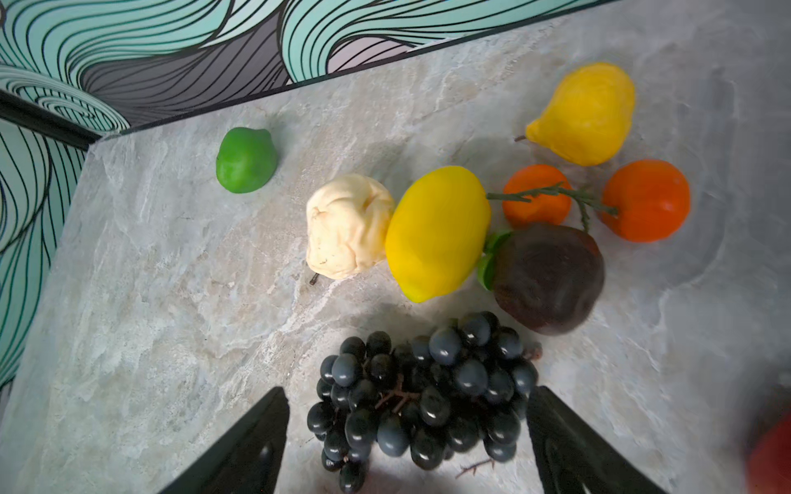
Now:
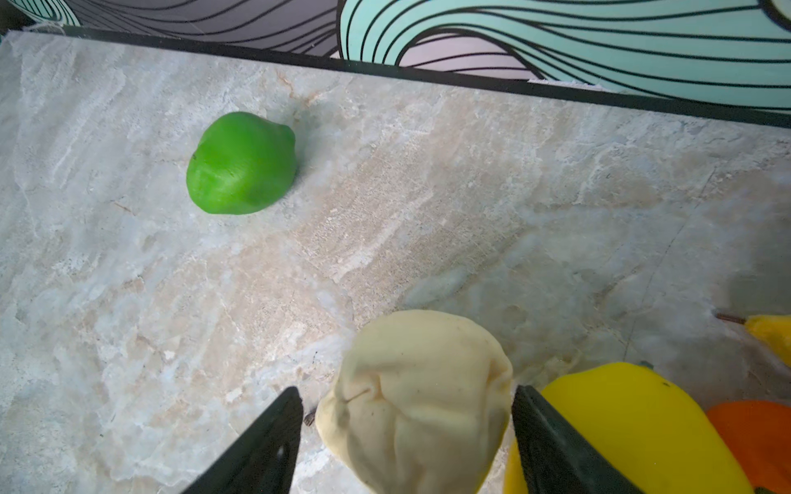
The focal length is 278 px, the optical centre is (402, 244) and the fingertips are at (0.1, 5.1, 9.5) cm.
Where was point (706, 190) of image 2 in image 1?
[504, 74]
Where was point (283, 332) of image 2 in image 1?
[290, 246]
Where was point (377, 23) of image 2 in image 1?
[304, 51]
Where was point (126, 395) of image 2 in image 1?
[213, 314]
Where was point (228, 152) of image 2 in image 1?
[234, 149]
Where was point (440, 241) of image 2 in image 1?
[365, 162]
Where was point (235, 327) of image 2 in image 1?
[264, 255]
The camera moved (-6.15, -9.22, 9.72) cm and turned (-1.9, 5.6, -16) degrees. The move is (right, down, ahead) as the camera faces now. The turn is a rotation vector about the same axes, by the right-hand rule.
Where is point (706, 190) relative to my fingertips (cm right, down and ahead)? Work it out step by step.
Same point in image 1: (504, 74)
Lens distortion: small
Corrected for the turn = (504, 74) rotated by (1.9, -5.6, 16) degrees = (519, 99)
Disparity in x = 519 - 706 = -187 px
Pixels from centre = 519 - 402 = 117 px
Depth = (focal length * move right - pixels from centre * move ahead) / disparity = (278 * (-6.15) - 117 * 9.72) / (-187) = (-1709.7 - 1137.24) / (-187) = -2846.94 / (-187) = 15.2 cm
Right of the camera ≈ 16.7 cm
Down from the camera ≈ -2.8 cm
From the fingertips = (right, down, depth) - fingertips = (16.7, -2.8, 15.2) - (0.1, 5.1, 9.5) = (16.6, -7.9, 5.7) cm
Would the fingertips close on that exact spot? no
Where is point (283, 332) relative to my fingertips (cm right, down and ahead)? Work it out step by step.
Same point in image 1: (290, 246)
Lens distortion: small
Corrected for the turn = (290, 246) rotated by (1.9, -5.6, 16) degrees = (262, 200)
Disparity in y = 200 - 332 = -132 px
Pixels from centre = 200 - 244 = -44 px
Depth = (focal length * move down - pixels from centre * move ahead) / disparity = (278 * (-9.22) - (-44) * 9.72) / (-132) = (-2563.16 - (-427.68)) / (-132) = -2135.48 / (-132) = 16.2 cm
Right of the camera ≈ -6.9 cm
Down from the camera ≈ 4.7 cm
From the fingertips = (right, down, depth) - fingertips = (-6.9, 4.7, 16.2) - (0.1, 5.1, 9.5) = (-7.0, -0.4, 6.7) cm
Would the fingertips close on that exact spot? no
